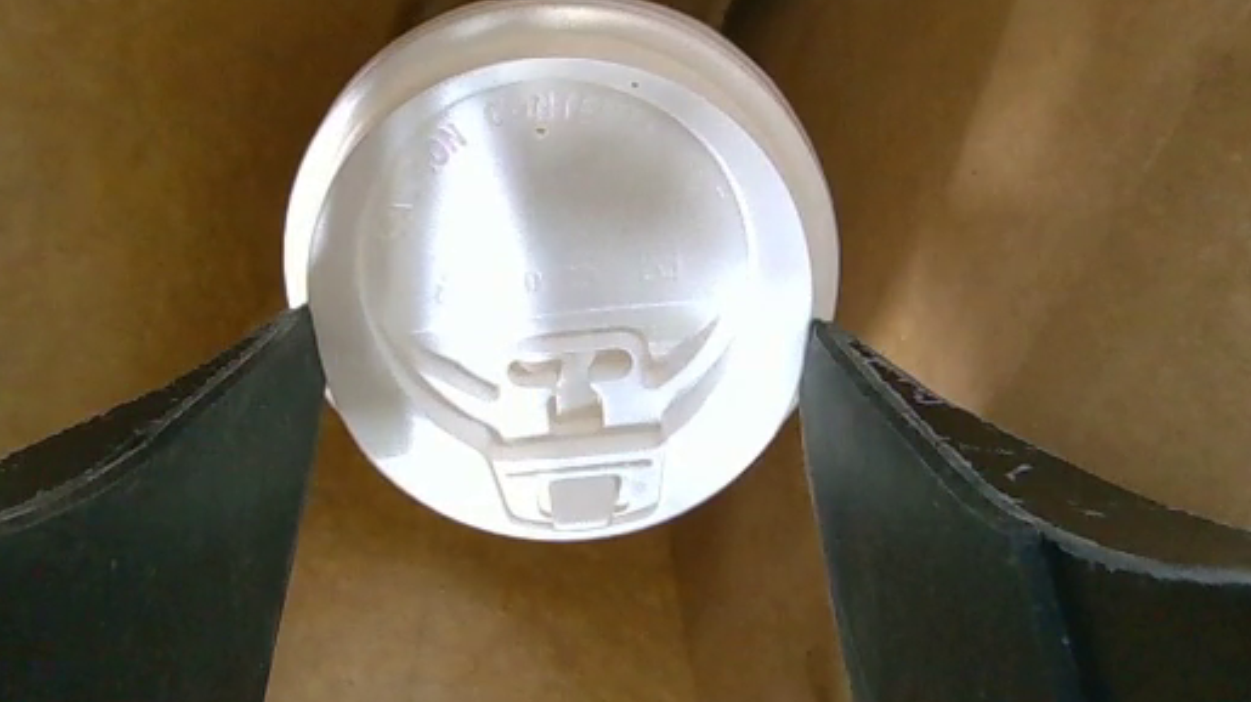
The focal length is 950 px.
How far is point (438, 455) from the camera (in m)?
0.146
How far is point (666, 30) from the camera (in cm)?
12.9
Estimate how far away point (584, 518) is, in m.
0.150
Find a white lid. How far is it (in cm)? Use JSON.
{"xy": [564, 227], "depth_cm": 13.7}
